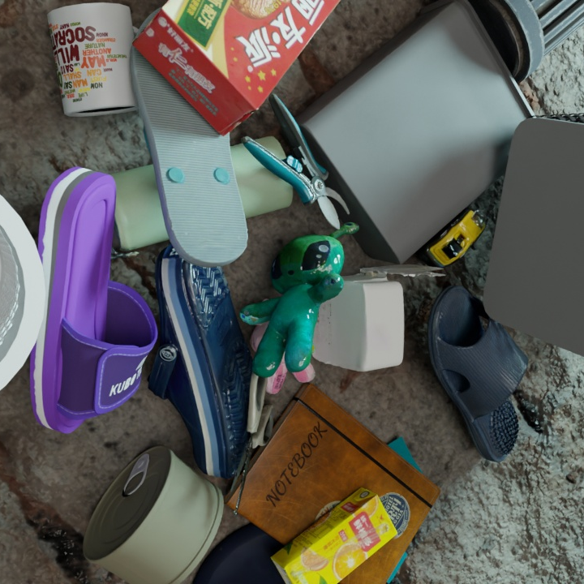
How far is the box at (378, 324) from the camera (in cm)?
82.2
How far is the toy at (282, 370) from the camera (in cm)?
81.2
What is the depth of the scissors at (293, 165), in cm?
72.8
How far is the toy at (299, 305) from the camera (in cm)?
75.3
